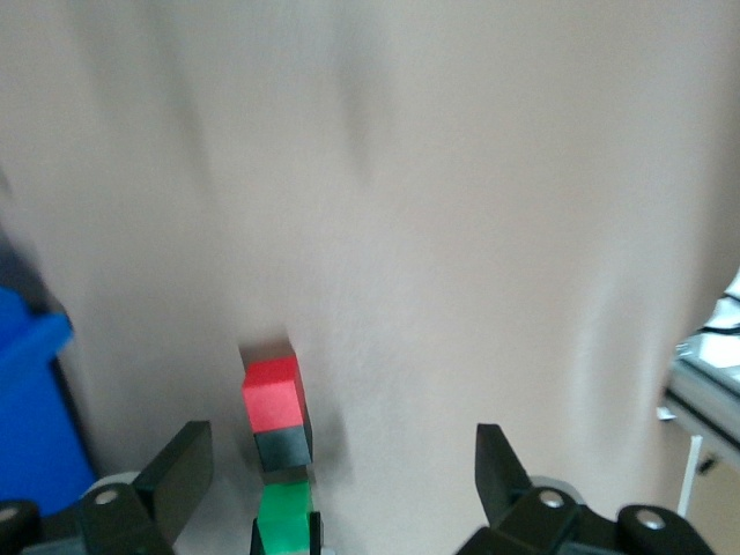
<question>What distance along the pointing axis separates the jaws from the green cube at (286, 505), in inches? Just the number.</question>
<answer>5.2</answer>
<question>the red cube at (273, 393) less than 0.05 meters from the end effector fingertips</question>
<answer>no</answer>
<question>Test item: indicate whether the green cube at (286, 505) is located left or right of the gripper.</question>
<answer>left</answer>
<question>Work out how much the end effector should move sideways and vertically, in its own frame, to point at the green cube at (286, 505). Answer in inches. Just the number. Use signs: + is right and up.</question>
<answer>(-2.0, -4.0)</answer>
